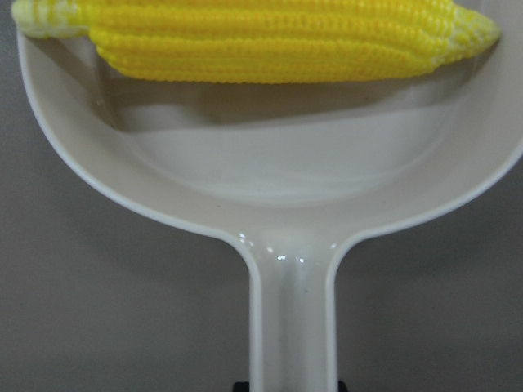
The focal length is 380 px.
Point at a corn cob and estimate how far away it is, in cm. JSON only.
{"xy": [261, 40], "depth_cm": 14.9}
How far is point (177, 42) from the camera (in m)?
0.146
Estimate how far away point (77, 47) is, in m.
0.179
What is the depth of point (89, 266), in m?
0.205
